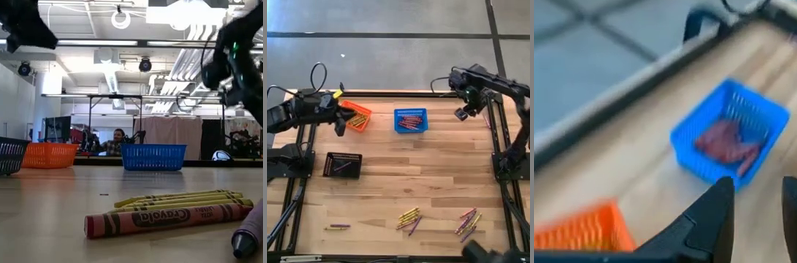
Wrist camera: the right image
measured depth of the surface at (779, 233): 36.4 cm
estimated depth of the blue basket at pixel (731, 141): 44.6 cm
nearer item, the surface at (685, 98) vs the surface at (629, 203): The surface at (629, 203)
the surface at (725, 76) camera range: 55.7 cm
the surface at (676, 193) z-depth: 39.6 cm
3D dist the surface at (629, 203) to the blue basket at pixel (731, 141): 16.8 cm
distance camera to the surface at (545, 66): 184.7 cm
the surface at (618, 204) camera range: 38.3 cm
